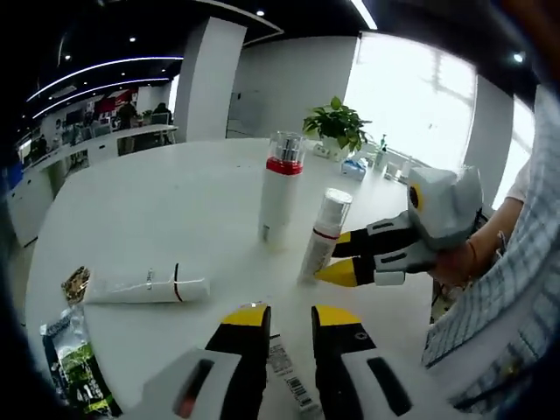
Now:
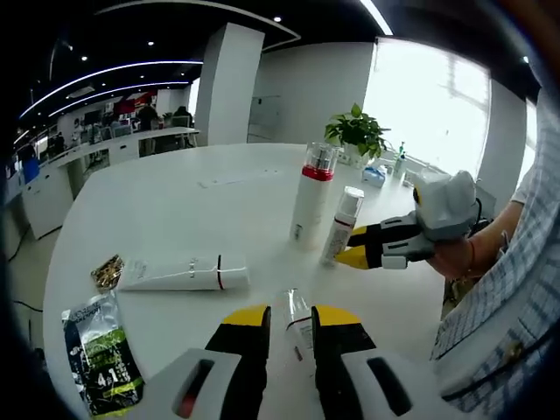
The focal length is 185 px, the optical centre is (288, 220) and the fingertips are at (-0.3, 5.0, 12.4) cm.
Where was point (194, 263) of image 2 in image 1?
[151, 275]
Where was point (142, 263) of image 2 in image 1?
[103, 275]
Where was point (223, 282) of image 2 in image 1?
[181, 294]
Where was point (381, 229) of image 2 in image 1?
[368, 236]
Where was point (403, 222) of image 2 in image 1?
[395, 226]
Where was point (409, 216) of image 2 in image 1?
[401, 218]
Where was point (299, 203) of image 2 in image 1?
[265, 201]
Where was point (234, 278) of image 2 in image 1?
[194, 290]
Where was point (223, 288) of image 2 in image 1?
[182, 300]
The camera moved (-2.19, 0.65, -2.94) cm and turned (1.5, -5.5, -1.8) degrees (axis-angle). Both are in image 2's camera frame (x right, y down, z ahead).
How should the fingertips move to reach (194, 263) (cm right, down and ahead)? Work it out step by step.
Same point in image 1: (151, 275)
Lens distortion: too large to triangulate
Estimated depth ≈ 19.5 cm
Right of the camera ≈ -11.2 cm
Down from the camera ≈ 5.2 cm
Offset = (right, down, depth) - fingertips = (-11.2, 5.2, 19.5) - (-0.3, 5.0, 12.4) = (-10.9, 0.2, 7.1) cm
Would the fingertips close on that exact spot? no
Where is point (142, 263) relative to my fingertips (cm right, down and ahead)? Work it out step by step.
Same point in image 1: (103, 275)
Lens distortion: too large to triangulate
Estimated depth ≈ 18.3 cm
Right of the camera ≈ -19.5 cm
Down from the camera ≈ 5.8 cm
Offset = (right, down, depth) - fingertips = (-19.5, 5.8, 18.3) - (-0.3, 5.0, 12.4) = (-19.2, 0.8, 5.9) cm
Would the fingertips close on that exact spot? no
